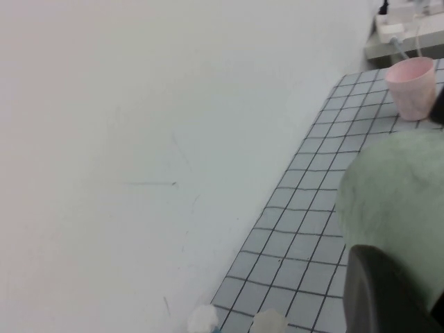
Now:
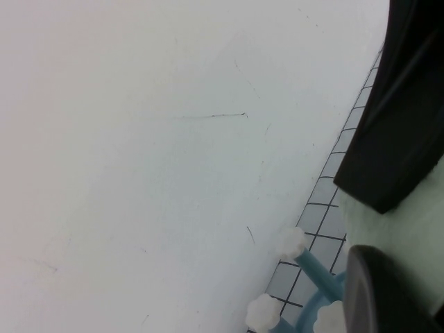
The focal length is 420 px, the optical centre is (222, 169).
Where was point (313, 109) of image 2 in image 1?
[240, 186]
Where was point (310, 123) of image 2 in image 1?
[236, 198]
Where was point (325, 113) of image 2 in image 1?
[250, 190]
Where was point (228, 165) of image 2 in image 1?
[153, 232]
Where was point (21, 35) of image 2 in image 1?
out of view
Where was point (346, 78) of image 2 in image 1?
[272, 160]
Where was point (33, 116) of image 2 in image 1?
out of view
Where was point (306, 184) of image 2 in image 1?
[226, 257]
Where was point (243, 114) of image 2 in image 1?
[174, 183]
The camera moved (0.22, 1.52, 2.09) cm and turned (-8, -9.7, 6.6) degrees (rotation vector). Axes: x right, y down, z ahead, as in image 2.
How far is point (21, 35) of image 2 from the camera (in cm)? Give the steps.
Same point in image 1: out of view, so can't triangulate
Depth ~ 37.6 cm
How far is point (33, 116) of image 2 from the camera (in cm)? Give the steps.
Same point in image 1: out of view, so can't triangulate
Depth ~ 38.3 cm
